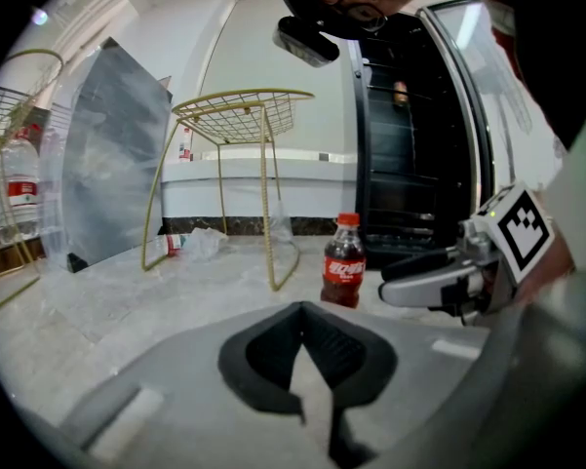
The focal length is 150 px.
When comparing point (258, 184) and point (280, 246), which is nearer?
point (280, 246)

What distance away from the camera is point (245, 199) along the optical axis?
686mm

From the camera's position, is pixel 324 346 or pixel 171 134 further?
pixel 171 134

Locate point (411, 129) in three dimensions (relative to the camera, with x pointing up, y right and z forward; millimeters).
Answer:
(452, 516, 445)

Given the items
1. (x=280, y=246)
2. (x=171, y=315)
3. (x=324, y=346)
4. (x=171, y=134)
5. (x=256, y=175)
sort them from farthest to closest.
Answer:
(x=256, y=175), (x=280, y=246), (x=171, y=134), (x=171, y=315), (x=324, y=346)

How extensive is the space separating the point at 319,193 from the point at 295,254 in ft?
1.21

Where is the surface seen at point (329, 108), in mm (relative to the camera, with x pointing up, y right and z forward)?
(861, 247, 804)

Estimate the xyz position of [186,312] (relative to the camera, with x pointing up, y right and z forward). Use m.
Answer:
(-0.129, -0.173, 0.195)

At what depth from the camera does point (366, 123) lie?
27.8cm

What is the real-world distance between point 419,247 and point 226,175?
80.7 centimetres

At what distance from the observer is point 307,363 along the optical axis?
136mm

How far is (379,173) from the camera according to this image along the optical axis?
16.55 inches

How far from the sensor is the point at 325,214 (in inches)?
28.80

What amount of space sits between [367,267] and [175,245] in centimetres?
56.6

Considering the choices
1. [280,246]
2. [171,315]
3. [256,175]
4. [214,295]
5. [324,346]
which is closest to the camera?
[324,346]

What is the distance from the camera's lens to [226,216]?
0.69 meters

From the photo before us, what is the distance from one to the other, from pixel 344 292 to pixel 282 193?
0.59 m

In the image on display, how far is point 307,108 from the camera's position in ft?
2.61

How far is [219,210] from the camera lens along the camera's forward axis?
68.2 cm

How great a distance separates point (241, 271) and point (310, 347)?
296mm

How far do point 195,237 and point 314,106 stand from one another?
1054mm

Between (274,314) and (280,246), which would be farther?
(280,246)

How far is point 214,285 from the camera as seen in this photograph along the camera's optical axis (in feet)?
0.93
